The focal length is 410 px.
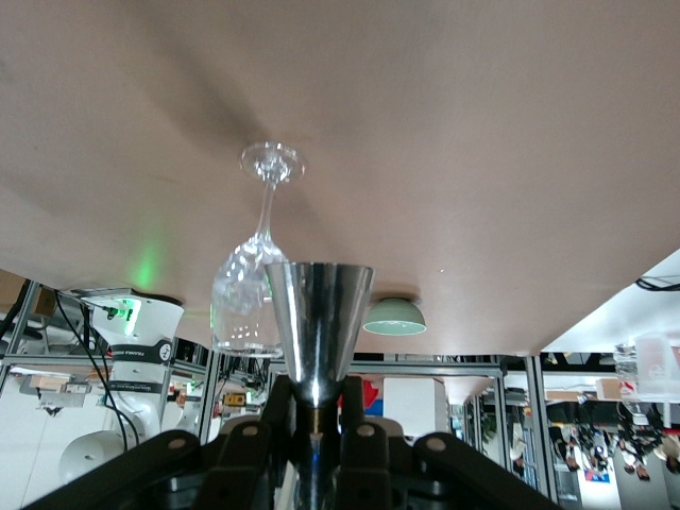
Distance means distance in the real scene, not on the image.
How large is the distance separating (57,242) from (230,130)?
0.461 m

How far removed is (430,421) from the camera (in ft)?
6.863

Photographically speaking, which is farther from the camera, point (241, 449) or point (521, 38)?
point (521, 38)

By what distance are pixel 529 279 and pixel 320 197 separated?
1.446 feet

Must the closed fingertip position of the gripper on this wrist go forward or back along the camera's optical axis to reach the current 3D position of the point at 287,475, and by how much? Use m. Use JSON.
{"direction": "back", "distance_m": 0.030}

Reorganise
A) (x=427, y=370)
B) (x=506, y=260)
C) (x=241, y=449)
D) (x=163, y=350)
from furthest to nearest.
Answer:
(x=427, y=370) > (x=163, y=350) > (x=506, y=260) > (x=241, y=449)

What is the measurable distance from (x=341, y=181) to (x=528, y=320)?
0.733m

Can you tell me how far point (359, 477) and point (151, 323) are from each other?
0.929 metres

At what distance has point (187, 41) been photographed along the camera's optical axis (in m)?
0.296

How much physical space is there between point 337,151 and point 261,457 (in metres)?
0.343

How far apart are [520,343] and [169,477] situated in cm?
130.3

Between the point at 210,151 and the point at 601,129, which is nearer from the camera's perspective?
the point at 601,129

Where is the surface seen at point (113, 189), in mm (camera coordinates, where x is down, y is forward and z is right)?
(-85, 498, -280)

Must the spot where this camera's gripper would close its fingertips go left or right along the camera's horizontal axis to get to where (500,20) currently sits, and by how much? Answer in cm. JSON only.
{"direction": "right", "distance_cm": 11.4}

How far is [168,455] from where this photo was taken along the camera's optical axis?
0.344 ft

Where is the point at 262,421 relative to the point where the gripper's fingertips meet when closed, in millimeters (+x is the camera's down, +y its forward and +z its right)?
(-13, -41, -14)

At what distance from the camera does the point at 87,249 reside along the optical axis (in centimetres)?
68.0

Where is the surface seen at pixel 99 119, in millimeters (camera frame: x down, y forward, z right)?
(-130, 378, -226)

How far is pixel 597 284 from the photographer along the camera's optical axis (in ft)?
2.414

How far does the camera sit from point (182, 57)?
0.309m

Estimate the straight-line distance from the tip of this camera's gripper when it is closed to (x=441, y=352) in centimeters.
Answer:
136.3

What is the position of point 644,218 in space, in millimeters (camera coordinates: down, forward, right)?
(-51, 505, 373)

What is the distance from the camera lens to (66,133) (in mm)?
399

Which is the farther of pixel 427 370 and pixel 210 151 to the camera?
pixel 427 370

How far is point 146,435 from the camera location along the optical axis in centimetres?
85.6

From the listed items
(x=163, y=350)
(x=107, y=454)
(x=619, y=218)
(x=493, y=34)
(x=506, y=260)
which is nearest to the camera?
(x=493, y=34)

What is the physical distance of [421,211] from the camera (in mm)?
515
